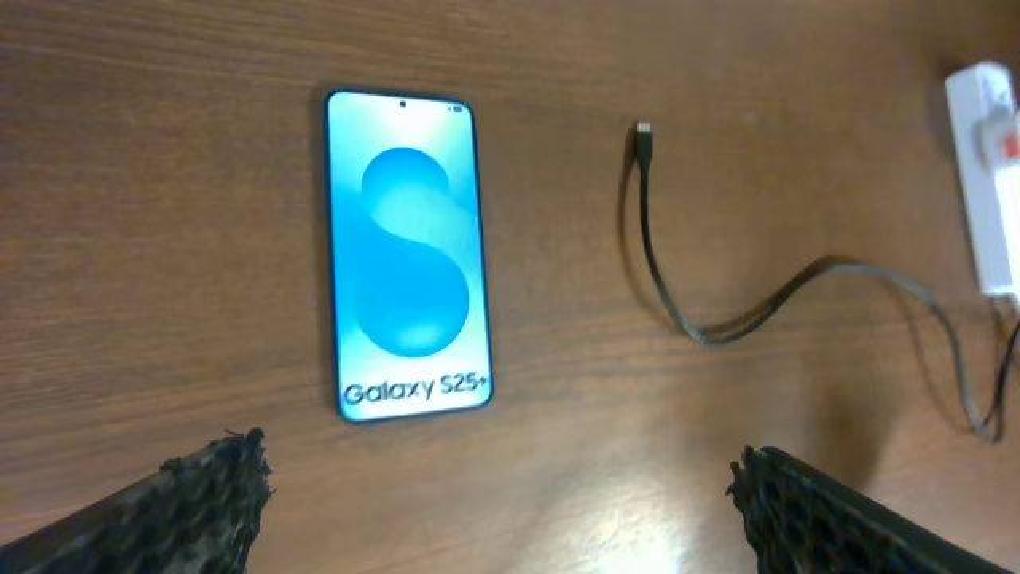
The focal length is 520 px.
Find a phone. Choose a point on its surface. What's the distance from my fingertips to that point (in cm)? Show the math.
Where the fingertips would meet: at (506, 471), depth ≈ 9.5 cm
Phone: at (411, 356), depth ≈ 24.6 cm
Ahead = object depth − fingertip depth = 24.6 − 9.5 = 15.1 cm
Right of the fingertips ≈ -4.6 cm
Down from the fingertips ≈ -0.2 cm
Distance = √(ahead² + right² + down²) = √(15.1² + (-4.6)² + (-0.2)²) = 15.8 cm
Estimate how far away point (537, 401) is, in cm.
27.9
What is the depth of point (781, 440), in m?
0.348
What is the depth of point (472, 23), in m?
0.289
